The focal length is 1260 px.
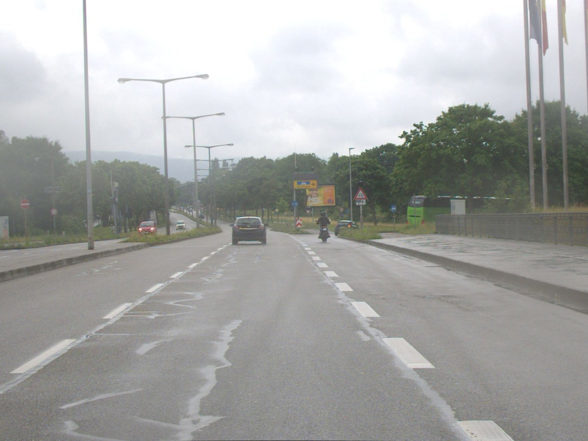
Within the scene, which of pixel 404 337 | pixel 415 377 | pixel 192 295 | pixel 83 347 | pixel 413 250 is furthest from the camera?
pixel 413 250

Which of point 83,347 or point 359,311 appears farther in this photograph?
point 359,311

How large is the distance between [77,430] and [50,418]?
65 cm

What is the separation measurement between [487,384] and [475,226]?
50978 millimetres

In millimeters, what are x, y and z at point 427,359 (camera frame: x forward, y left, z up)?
(12201, -1293, -1338)

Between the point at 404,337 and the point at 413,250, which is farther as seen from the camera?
the point at 413,250

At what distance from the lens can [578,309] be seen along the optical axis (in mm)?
18173

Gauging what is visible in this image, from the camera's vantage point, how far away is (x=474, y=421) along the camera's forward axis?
337 inches

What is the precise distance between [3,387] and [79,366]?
1.24 metres

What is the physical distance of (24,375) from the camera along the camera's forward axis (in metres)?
11.0

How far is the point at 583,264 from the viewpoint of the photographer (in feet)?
87.2

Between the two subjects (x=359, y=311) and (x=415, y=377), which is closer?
(x=415, y=377)

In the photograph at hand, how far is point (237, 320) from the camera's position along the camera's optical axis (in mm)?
16792

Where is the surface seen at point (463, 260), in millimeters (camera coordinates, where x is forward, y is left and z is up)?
(33387, -4477, -1050)

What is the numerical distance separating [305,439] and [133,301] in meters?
12.7

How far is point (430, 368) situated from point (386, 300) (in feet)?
29.0

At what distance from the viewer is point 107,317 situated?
1715cm

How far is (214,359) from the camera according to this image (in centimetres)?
1235

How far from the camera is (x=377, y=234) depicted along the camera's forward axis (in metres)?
66.8

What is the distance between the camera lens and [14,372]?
1130cm

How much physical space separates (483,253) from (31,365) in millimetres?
24184

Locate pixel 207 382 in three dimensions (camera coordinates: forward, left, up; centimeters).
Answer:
(1064, 73, -136)

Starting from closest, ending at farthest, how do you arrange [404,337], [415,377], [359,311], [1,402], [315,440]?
[315,440] < [1,402] < [415,377] < [404,337] < [359,311]
